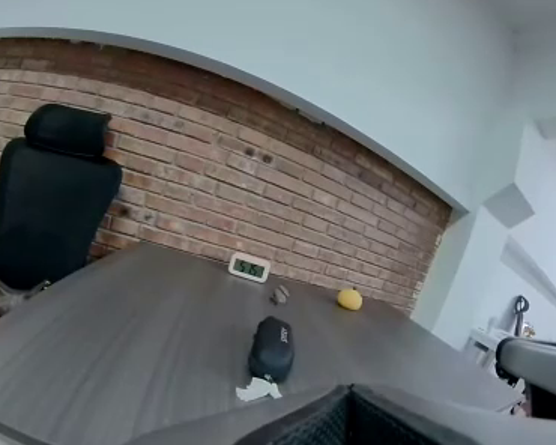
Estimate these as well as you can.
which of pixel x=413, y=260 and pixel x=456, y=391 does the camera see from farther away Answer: pixel x=413, y=260
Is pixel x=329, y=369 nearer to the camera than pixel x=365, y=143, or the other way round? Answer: pixel x=329, y=369
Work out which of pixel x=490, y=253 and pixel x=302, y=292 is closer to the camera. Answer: pixel x=302, y=292
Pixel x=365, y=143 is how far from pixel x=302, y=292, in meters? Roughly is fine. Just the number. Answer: 0.67
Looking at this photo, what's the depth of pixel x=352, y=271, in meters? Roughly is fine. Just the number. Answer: 1.03
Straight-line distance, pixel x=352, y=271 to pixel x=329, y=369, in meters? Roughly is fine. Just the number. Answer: 0.71
